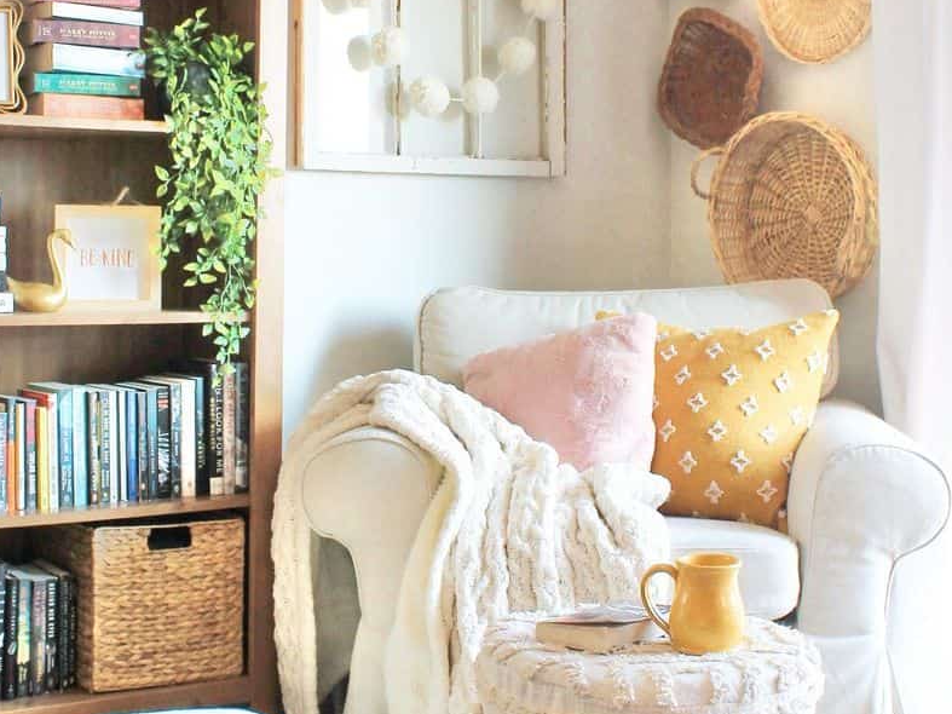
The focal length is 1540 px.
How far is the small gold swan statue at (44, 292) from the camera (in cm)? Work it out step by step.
Edge pixels: (52, 230), (52, 312)
Physical span ~ 15.3 cm
Span in the image = 312 - 230 = 82 px
Depth = focal length * physical span / span in the image = 1540 * 15.3 / 82 = 287.3 cm
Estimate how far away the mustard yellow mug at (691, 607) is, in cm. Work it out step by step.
Edge pixels: (641, 603), (743, 603)
Physical span ~ 12.5 cm
Span in the image = 743 - 641 = 102 px
Depth = focal length * physical span / span in the image = 1540 * 12.5 / 102 = 188.7 cm
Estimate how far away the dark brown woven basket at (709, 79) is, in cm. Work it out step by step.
Edge pixels: (708, 8), (708, 152)
Physical span ~ 34.9 cm
Span in the image = 152 - 8 = 144 px
Depth = focal length * physical span / span in the image = 1540 * 34.9 / 144 = 373.2 cm
